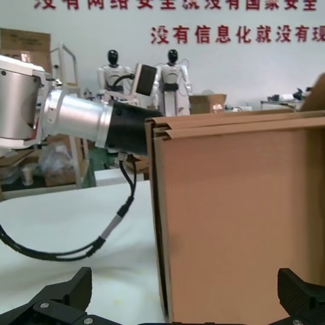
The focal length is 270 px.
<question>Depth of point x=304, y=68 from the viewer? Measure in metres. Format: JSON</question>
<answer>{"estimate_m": 4.59}</answer>
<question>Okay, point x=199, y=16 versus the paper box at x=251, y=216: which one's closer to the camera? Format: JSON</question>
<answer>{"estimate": "paper box at x=251, y=216"}</answer>
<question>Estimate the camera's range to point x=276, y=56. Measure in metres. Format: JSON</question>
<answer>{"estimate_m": 4.45}</answer>
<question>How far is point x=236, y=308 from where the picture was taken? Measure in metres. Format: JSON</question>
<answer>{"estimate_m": 0.27}</answer>
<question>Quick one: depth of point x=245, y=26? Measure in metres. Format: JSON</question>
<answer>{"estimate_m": 4.23}</answer>
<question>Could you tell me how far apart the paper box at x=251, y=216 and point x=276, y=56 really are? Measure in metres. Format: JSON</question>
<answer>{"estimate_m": 4.95}</answer>
